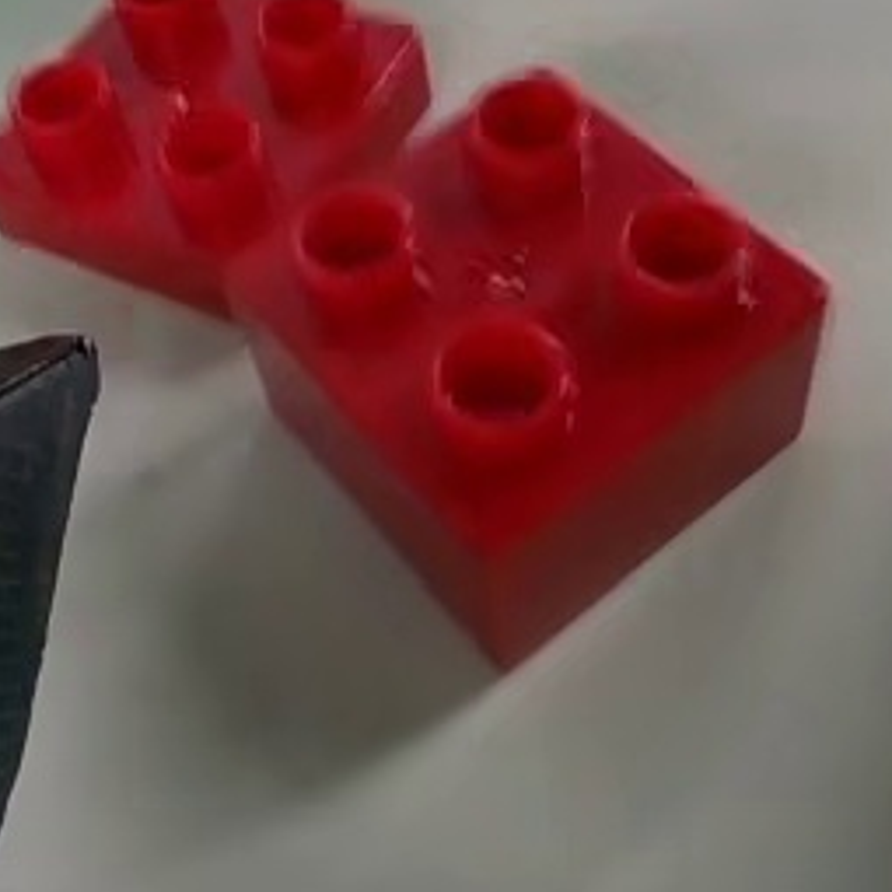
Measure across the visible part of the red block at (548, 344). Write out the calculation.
True size ≈ 3.8 cm
Edges: (397, 163), (695, 520)
Size in pixels = √((695 − 397)² + (520 − 163)²) = 465 px
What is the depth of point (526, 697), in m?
0.11
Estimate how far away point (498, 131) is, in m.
0.11
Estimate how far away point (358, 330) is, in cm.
10.4
